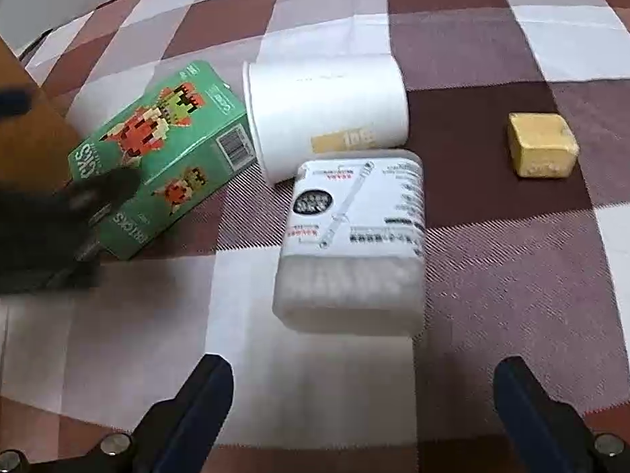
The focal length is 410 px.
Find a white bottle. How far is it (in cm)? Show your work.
Pixel: (352, 256)
Endpoints: (284, 240), (424, 242)
Span in the image = sqrt((424 - 284)^2 + (242 - 240)^2) = 140 px
Actual span ≈ 5.8 cm
Distance = focal length * actual span / span in the image = 410 * 5.8 / 140 = 17.0 cm
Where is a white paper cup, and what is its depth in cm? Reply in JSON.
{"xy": [307, 107], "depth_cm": 19.4}
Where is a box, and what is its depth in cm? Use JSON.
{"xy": [184, 134], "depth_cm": 20.8}
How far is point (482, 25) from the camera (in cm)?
28.4
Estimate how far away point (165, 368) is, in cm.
19.6
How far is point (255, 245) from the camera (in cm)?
22.1
